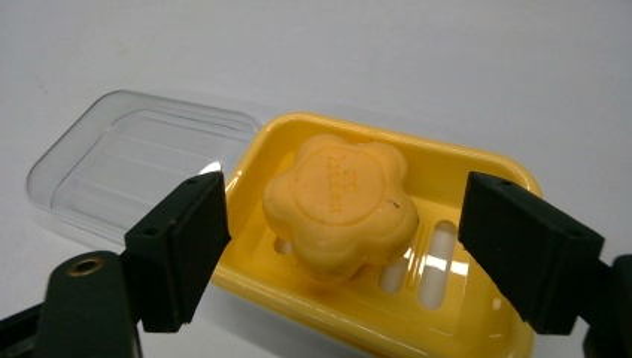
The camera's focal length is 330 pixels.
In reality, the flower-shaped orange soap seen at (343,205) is 58 mm wide.
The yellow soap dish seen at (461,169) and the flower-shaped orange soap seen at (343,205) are 61 mm apart.
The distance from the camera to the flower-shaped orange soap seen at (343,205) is 125 mm.
